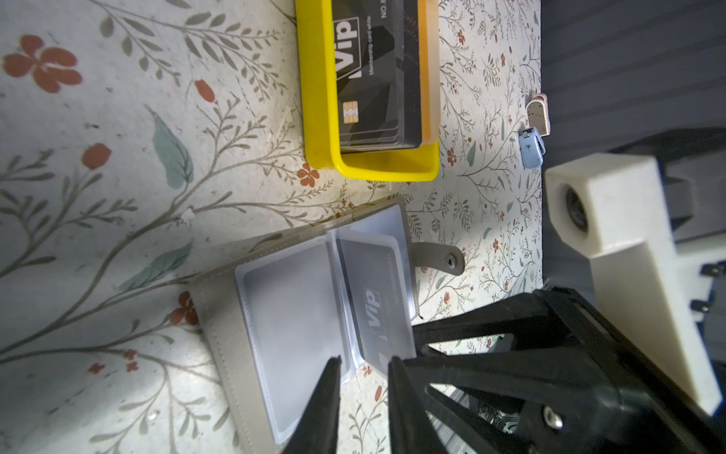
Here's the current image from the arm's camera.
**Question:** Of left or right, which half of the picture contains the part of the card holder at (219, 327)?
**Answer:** left

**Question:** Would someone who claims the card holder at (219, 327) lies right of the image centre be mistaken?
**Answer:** yes

